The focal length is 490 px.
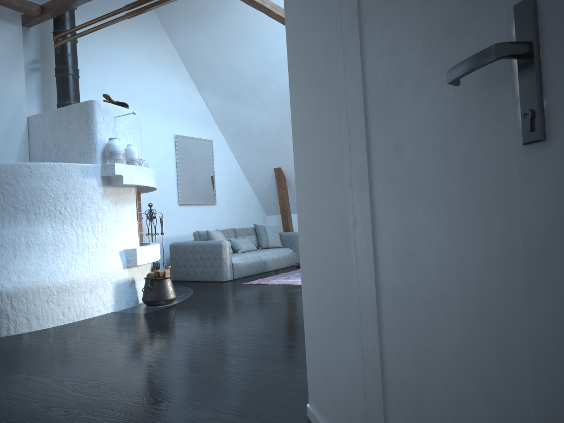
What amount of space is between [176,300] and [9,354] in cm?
228

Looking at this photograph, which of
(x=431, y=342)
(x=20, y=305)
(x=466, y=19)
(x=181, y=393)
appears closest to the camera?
(x=466, y=19)

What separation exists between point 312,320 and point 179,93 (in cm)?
713

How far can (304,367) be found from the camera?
9.53 ft

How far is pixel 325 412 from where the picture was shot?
195 cm

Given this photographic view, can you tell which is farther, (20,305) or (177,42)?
(177,42)

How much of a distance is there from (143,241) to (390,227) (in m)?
6.79

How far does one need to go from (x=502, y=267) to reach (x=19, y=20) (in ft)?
21.8

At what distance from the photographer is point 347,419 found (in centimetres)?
169

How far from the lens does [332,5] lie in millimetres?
1600

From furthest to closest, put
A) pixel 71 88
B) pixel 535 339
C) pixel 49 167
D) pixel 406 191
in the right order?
pixel 71 88, pixel 49 167, pixel 406 191, pixel 535 339

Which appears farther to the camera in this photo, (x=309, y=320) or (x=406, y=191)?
(x=309, y=320)

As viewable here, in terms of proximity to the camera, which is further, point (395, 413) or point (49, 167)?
point (49, 167)

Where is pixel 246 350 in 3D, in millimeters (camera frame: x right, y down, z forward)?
(-245, 955, 3369)

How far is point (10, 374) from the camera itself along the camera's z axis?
3137mm

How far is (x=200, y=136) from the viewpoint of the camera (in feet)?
29.1

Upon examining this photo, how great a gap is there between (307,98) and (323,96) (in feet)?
0.67

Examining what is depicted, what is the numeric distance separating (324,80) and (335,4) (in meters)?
0.27

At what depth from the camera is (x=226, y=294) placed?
5.97 metres

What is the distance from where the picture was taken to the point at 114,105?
5574mm

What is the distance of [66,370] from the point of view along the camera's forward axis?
3.15m

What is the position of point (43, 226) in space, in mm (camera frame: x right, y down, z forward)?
(-2360, 144, 4827)

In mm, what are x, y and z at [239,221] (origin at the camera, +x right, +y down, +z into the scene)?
(-839, 203, 9728)
